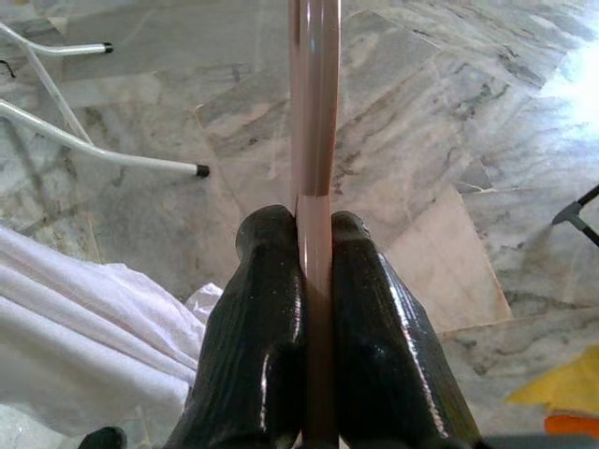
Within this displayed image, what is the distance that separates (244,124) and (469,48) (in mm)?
781

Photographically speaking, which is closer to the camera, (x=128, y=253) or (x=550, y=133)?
(x=128, y=253)

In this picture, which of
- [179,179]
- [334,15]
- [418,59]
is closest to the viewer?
[334,15]

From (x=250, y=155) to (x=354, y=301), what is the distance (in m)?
0.900

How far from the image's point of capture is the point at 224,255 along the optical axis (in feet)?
2.629

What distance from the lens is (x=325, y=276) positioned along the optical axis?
6.8 centimetres

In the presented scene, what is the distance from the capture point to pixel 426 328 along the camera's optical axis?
0.063 metres

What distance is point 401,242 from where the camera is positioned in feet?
2.748

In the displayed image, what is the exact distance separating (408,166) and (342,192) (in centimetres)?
19.2

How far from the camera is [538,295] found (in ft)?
2.611

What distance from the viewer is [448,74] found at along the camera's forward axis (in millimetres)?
1140

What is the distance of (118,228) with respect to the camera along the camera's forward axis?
0.820m

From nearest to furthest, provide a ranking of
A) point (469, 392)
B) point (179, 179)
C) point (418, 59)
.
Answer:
point (469, 392) → point (179, 179) → point (418, 59)

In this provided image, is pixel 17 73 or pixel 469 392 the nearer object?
pixel 469 392

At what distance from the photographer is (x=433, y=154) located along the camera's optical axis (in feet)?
3.193

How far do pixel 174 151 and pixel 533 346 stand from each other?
2.913ft

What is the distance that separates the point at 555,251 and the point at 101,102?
1167 millimetres

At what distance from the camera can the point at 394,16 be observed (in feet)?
4.187

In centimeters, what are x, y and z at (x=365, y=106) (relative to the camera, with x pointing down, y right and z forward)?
(-31.5, 17.8, 104.6)

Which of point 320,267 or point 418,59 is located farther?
point 418,59

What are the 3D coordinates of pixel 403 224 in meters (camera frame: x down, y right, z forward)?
(0.008, 0.234, 0.862)

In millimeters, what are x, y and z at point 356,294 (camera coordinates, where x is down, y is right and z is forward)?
(12, 9, 63)

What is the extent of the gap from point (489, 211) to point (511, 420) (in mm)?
440
